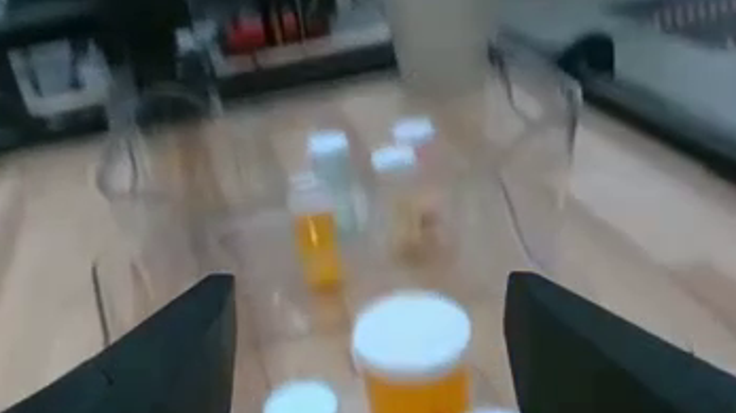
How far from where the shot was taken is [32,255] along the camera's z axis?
18.39 inches

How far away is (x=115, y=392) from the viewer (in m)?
0.066

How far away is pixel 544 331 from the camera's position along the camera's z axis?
0.297 ft

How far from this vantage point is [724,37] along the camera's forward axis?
2.848 m

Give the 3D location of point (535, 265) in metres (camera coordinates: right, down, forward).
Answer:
(0.096, 0.034, 0.417)

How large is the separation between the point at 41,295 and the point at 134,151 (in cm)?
22.6

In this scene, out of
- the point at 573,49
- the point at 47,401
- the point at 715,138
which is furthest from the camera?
the point at 573,49

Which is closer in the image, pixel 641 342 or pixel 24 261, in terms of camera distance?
pixel 641 342

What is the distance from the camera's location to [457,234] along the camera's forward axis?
1.487 ft

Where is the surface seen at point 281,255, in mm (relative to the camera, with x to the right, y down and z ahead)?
(-58, 31, 447)

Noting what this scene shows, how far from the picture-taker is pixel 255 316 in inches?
15.50

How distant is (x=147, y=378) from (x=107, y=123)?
667mm

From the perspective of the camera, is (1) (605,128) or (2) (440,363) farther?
(1) (605,128)

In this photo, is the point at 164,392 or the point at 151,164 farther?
the point at 151,164

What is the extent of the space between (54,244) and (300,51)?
1.302 feet

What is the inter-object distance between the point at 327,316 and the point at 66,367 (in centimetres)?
14.6

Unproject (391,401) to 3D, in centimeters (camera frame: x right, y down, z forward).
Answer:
(0.8, 7.5, 27.1)

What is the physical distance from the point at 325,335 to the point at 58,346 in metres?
0.154

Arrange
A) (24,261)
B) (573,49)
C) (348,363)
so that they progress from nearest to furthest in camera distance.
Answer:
(348,363), (24,261), (573,49)

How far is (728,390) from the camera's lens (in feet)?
0.226

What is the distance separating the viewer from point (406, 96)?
27.11 inches

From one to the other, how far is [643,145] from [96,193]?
0.432 m

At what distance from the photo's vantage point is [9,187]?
1.863 feet
